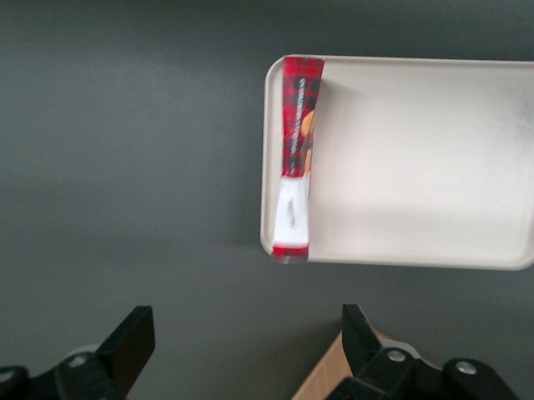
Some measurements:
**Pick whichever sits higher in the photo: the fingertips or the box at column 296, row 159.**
The box at column 296, row 159

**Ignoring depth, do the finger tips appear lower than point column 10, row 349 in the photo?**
No

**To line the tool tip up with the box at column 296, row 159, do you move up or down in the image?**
Up

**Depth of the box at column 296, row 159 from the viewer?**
32.8 cm

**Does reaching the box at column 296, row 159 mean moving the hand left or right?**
Right

